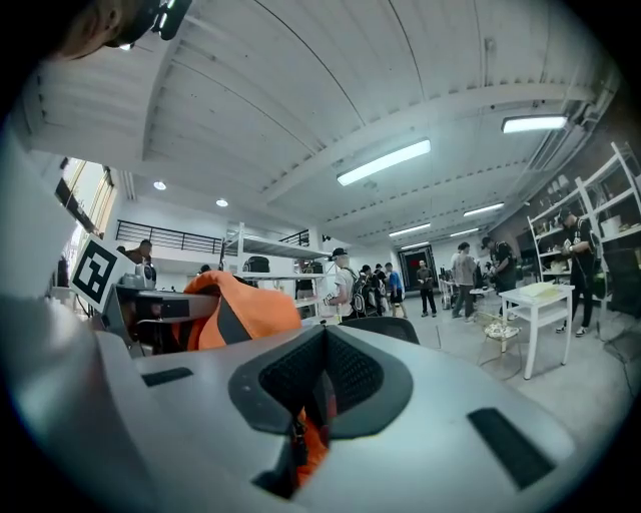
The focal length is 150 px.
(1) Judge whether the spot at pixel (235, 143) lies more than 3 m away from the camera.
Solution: No
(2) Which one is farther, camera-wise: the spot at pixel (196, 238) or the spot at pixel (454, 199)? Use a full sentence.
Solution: Between the spot at pixel (454, 199) and the spot at pixel (196, 238), the one that lies farther from the camera is the spot at pixel (196, 238).
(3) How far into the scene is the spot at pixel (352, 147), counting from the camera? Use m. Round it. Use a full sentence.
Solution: The spot at pixel (352, 147) is at a depth of 1.5 m.
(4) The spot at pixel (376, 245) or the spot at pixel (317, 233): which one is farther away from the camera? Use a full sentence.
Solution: Of the pair the spot at pixel (376, 245) and the spot at pixel (317, 233), the one farther out is the spot at pixel (376, 245).
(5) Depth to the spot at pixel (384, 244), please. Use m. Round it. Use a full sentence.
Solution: The estimated depth of the spot at pixel (384, 244) from the camera is 5.0 m.
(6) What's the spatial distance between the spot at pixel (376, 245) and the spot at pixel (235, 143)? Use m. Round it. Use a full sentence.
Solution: The spot at pixel (376, 245) and the spot at pixel (235, 143) sit about 4.8 m from each other.
